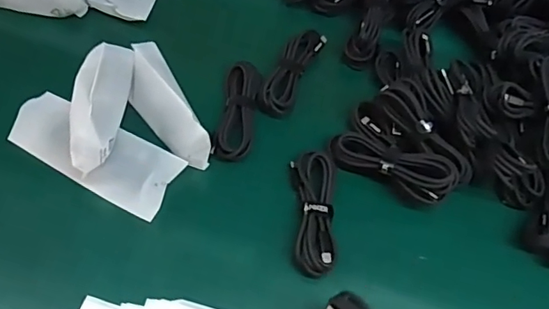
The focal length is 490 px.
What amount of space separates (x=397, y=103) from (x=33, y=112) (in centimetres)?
33.5

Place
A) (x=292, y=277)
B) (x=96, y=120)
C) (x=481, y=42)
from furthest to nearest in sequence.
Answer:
(x=481, y=42) → (x=292, y=277) → (x=96, y=120)

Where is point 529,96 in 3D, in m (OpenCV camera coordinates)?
(0.239, -0.056, 0.482)

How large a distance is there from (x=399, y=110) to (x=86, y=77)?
0.300 m

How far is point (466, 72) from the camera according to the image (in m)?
0.512

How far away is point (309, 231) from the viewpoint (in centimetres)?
42.1

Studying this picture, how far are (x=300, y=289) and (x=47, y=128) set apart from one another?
0.896ft

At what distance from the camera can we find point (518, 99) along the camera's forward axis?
18.91 inches

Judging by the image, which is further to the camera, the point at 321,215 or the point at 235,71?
the point at 235,71

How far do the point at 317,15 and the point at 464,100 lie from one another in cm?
20.0

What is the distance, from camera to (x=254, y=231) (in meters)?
0.480

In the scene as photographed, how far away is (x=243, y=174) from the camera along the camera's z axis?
1.572 ft

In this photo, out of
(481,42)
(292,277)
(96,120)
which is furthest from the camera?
(481,42)

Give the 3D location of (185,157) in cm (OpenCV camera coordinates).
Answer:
(-8.1, 0.2, 44.0)

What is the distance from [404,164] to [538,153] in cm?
13.4

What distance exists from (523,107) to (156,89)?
1.136 feet

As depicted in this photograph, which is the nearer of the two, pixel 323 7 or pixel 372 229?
pixel 372 229

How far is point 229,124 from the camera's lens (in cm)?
47.2

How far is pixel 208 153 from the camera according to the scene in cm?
44.9

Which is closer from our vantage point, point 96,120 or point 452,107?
point 96,120

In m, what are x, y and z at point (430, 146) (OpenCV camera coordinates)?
(0.142, -0.008, 0.466)

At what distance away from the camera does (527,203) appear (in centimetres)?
47.3

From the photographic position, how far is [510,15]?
1.840ft
